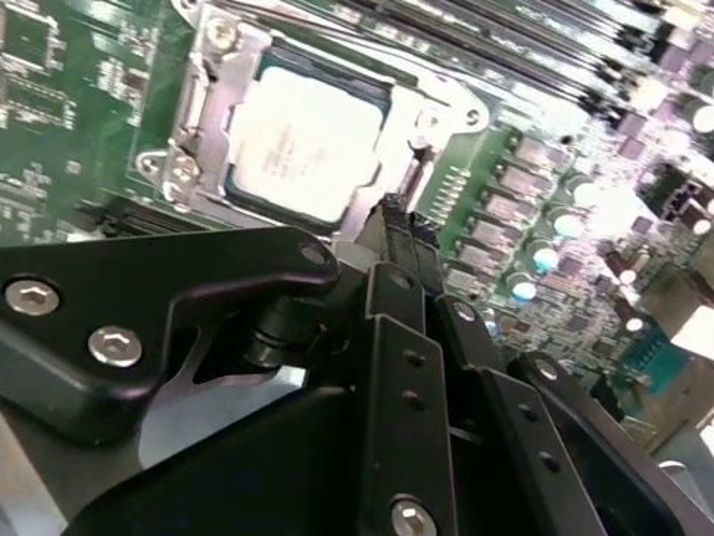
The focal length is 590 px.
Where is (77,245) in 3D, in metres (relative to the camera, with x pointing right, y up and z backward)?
(-0.040, 0.003, -0.083)

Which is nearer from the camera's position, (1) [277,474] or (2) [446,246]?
(1) [277,474]

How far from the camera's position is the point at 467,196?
0.665 feet

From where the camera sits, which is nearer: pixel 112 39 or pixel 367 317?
pixel 367 317

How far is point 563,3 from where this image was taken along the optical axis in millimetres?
170

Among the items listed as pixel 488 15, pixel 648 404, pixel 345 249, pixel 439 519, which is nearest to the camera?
pixel 439 519

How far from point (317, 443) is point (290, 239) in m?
0.047

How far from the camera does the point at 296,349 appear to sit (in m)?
0.109

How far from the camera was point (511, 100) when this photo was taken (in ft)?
0.609

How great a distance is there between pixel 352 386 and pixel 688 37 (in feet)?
0.506

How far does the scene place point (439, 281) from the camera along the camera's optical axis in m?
0.133

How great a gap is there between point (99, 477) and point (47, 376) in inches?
0.52

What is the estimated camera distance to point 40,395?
67mm

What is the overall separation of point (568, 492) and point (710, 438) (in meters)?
0.156

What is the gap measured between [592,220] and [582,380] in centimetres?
7.4

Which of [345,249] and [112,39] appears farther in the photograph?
[112,39]

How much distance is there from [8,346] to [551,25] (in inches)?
6.51

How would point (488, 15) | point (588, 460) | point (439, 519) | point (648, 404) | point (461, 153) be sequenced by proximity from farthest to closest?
1. point (648, 404)
2. point (461, 153)
3. point (488, 15)
4. point (588, 460)
5. point (439, 519)

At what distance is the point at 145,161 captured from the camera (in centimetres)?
19.9

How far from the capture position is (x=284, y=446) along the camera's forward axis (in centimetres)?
7.4

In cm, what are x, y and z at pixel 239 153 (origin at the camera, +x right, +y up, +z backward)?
(-3.8, 3.7, -18.9)

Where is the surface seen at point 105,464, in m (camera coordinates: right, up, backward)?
(-0.030, -0.023, -0.068)

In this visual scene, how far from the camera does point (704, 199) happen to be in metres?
0.191
